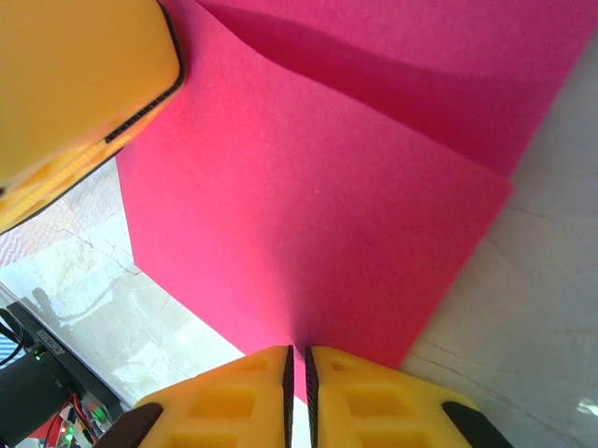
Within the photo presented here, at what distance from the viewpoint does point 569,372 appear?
54mm

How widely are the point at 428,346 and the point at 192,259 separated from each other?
0.226 feet

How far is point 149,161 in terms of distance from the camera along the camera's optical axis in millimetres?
98

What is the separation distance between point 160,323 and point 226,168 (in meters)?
0.098

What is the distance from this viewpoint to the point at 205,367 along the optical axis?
5.62 inches

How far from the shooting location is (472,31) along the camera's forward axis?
42 mm

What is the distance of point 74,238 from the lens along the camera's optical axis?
0.554 feet

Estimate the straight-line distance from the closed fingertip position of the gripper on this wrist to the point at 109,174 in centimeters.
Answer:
8.3

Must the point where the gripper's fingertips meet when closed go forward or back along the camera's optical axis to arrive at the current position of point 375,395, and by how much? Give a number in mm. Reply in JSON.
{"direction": "back", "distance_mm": 24}

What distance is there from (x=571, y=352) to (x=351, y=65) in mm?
52

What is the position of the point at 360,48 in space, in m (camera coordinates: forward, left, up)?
(0.051, -0.009, 0.025)

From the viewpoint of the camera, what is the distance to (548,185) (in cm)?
4.5

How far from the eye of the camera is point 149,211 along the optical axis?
0.366 feet

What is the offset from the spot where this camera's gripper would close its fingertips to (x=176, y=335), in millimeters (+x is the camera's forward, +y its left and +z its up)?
(53, 49, -9)

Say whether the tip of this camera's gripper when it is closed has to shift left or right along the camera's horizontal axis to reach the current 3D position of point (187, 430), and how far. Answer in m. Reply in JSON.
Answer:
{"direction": "left", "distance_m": 0.018}

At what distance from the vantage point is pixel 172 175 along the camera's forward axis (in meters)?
0.094

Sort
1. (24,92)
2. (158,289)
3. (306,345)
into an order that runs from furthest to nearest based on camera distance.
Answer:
(158,289) > (306,345) > (24,92)

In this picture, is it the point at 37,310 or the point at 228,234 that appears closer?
the point at 228,234

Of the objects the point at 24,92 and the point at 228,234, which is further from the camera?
the point at 228,234

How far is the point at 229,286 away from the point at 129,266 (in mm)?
61

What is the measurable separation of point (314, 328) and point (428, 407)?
0.031 metres

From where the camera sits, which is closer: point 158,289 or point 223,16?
point 223,16

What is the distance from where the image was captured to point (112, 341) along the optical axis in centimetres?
21.2

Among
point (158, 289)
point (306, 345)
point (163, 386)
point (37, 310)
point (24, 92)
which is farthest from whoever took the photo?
point (37, 310)

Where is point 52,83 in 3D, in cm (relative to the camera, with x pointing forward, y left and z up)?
(5.0, 3.3, 1.9)

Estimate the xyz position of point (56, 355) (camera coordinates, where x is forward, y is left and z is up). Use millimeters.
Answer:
(324, 212, -116)
